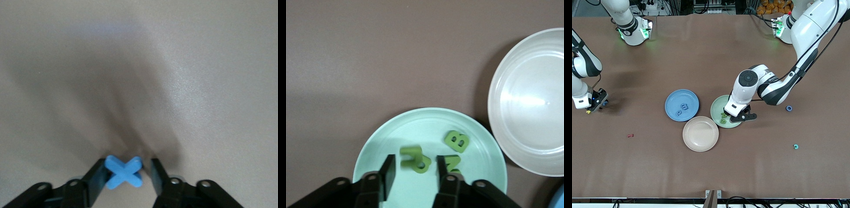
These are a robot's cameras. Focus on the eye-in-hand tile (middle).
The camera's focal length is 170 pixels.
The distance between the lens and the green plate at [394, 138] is 22.6 cm.
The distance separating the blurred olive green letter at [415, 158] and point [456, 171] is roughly 5.9 cm.
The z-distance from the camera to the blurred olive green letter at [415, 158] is 22.8 cm.
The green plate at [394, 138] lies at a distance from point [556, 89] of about 24.1 cm.
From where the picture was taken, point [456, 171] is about 23.0 cm away.
